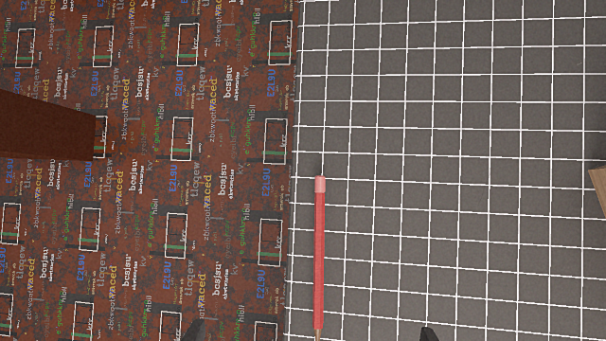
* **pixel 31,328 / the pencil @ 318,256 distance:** 146.3 cm
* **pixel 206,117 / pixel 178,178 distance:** 22.1 cm
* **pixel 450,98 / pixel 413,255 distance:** 13.3 cm
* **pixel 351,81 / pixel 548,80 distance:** 15.6 cm
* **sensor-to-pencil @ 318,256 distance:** 31.8 cm
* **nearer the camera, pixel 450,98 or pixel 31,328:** pixel 450,98
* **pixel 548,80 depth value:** 30.3 cm
